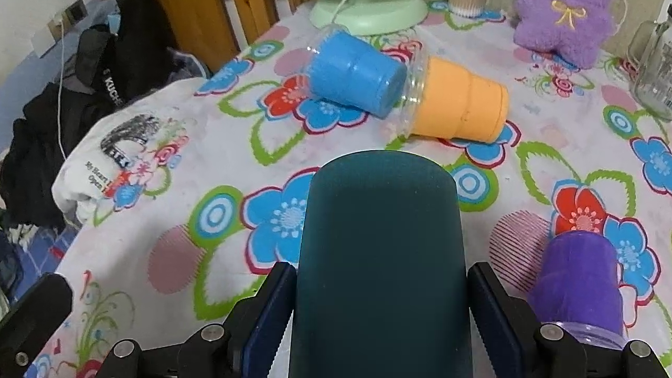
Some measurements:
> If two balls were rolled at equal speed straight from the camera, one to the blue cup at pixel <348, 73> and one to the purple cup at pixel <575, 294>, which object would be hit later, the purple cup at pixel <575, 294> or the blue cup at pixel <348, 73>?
The blue cup
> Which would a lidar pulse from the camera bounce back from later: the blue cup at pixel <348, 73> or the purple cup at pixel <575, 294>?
The blue cup
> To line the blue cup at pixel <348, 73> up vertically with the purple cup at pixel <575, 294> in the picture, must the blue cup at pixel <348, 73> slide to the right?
Yes
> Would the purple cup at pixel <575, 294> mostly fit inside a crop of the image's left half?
No
